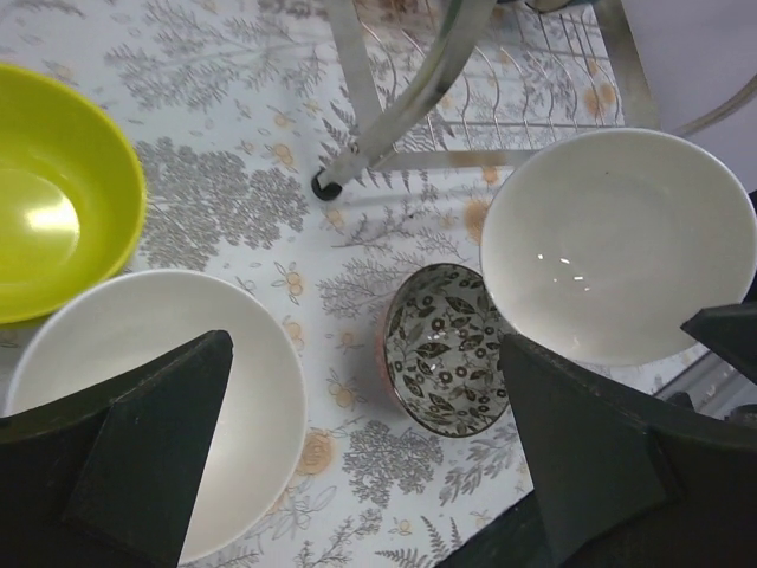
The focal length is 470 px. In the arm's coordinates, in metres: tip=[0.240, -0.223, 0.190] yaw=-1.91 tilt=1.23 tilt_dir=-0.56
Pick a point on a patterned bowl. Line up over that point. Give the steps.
Patterned bowl: pixel (440, 331)
Spot straight below the gripper: (263, 371)
Gap right in the picture ≈ 0.158 m
Gap up in the picture ≈ 0.045 m
Picture right, in the arm's axes = (cos(yaw), sin(yaw)) = (cos(-1.91), sin(-1.91)) = (-0.333, -0.943)
Picture up, in the arm's axes = (-sin(yaw), cos(yaw)) = (0.943, -0.333)
Move = gap right * picture right + gap up * picture up = 0.158 * (-0.333, -0.943) + 0.045 * (0.943, -0.333) = (-0.010, -0.164) m
New position = tip + move = (0.240, -0.223) + (-0.010, -0.164) = (0.230, -0.387) m
Distance to move = sqrt((-0.010)^2 + (-0.164)^2) = 0.164 m
Lined up already (within 0.02 m)? 0.164 >= 0.02, so no
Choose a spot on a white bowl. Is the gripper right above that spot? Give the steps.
White bowl: pixel (621, 231)
Spot straight below the gripper: (263, 371)
Gap right in the picture ≈ 0.151 m
Gap up in the picture ≈ 0.073 m
Picture right, in the arm's axes = (cos(yaw), sin(yaw)) = (cos(-1.91), sin(-1.91)) = (-0.333, -0.943)
Picture up, in the arm's axes = (-sin(yaw), cos(yaw)) = (0.943, -0.333)
Move = gap right * picture right + gap up * picture up = 0.151 * (-0.333, -0.943) + 0.073 * (0.943, -0.333) = (0.019, -0.167) m
New position = tip + move = (0.240, -0.223) + (0.019, -0.167) = (0.259, -0.390) m
Distance to move = sqrt(0.019^2 + (-0.167)^2) = 0.168 m
Lined up (within 0.02 m)? 0.168 >= 0.02, so no
